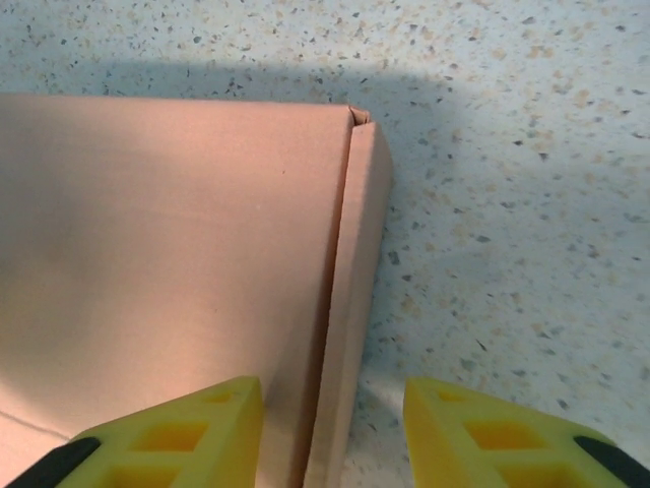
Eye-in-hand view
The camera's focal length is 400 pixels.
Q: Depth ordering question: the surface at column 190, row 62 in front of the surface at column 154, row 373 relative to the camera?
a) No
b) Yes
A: a) No
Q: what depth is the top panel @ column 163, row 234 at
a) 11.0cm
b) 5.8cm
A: a) 11.0cm
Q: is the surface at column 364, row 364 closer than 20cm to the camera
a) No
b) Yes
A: b) Yes
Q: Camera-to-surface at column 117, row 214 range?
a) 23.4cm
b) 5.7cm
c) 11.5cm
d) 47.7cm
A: c) 11.5cm
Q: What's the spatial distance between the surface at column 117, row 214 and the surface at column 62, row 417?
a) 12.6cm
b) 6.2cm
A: b) 6.2cm
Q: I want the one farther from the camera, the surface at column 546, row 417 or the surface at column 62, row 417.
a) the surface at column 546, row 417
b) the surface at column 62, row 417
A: b) the surface at column 62, row 417
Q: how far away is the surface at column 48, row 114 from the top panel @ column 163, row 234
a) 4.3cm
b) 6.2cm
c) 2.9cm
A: b) 6.2cm
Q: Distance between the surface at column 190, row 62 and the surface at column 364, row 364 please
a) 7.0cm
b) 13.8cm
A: b) 13.8cm
